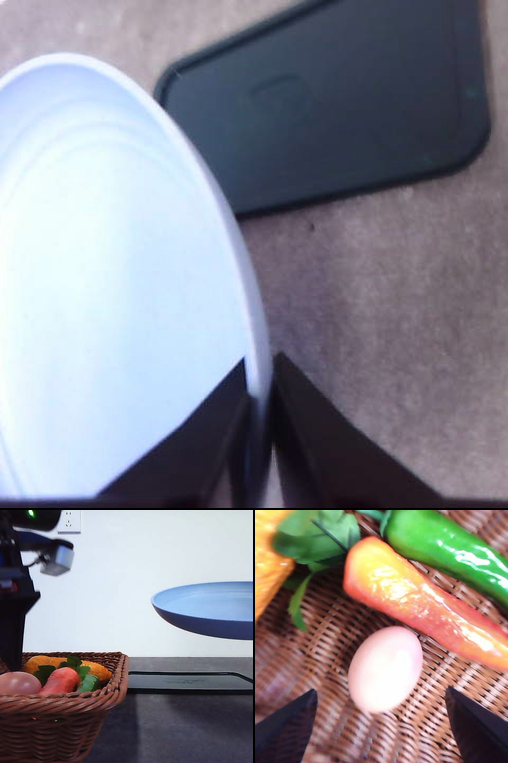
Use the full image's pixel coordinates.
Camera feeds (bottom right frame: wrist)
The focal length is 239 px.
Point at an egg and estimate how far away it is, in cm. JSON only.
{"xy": [385, 669], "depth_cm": 14.4}
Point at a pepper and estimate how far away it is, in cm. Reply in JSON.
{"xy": [473, 568], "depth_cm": 13.7}
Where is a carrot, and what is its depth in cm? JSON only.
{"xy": [431, 612], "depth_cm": 14.1}
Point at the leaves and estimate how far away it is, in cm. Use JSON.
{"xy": [318, 536], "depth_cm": 13.6}
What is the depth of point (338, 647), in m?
0.186
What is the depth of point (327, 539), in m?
0.138
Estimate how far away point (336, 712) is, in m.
0.167
